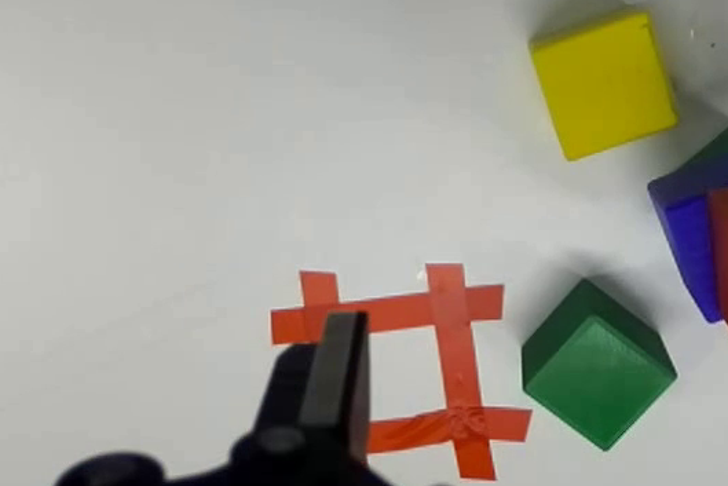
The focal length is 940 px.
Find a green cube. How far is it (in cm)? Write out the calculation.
Position in the image: (597, 369)
Endpoints: (543, 321), (646, 409)
Span in the image = √((646 − 543)² + (409 − 321)²) = 135 px
Real span ≈ 6.2 cm
Depth = focal length × real span ÷ span in the image = 940 × 6.2 ÷ 135 = 43.2 cm
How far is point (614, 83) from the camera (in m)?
0.38
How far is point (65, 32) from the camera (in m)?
0.44
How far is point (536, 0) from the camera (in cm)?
42.6
